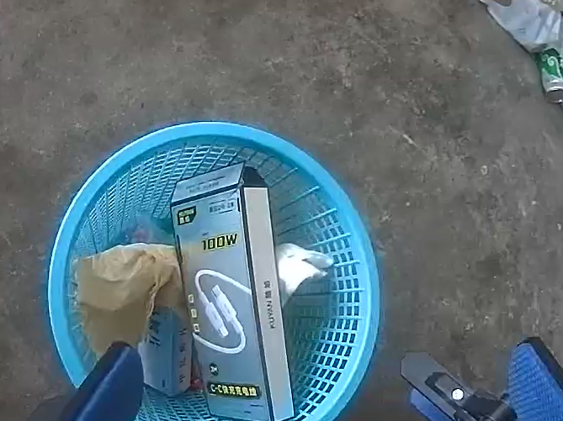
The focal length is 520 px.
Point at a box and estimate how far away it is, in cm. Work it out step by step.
Location: (224, 228)
Edge pixels: (215, 171), (246, 419)
Span in the image = sqrt((246 - 215)^2 + (419 - 171)^2) = 250 px
Physical span: about 19.9 cm
Distance from the camera = focal length * physical span / span in the image = 520 * 19.9 / 250 = 41.4 cm
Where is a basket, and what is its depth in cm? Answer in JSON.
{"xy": [331, 319], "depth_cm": 43.4}
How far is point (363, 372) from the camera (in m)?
0.397
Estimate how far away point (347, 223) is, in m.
0.415
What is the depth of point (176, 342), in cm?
42.5
